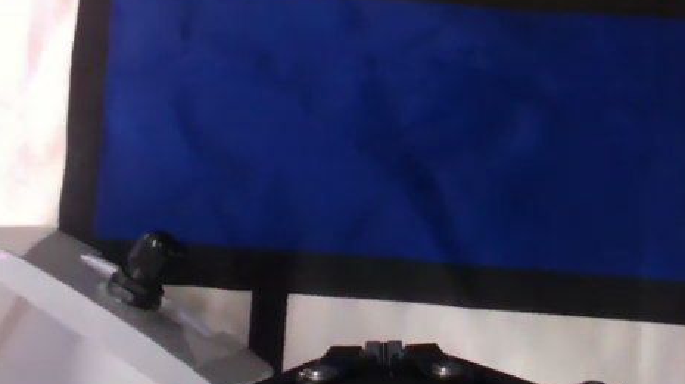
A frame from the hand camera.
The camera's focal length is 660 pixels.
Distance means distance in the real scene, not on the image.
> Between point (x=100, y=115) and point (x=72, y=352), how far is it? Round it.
roughly 14 cm
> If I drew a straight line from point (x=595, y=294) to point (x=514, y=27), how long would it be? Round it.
roughly 17 cm
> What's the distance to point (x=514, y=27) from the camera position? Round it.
roughly 40 cm
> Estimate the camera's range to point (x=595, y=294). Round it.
roughly 39 cm
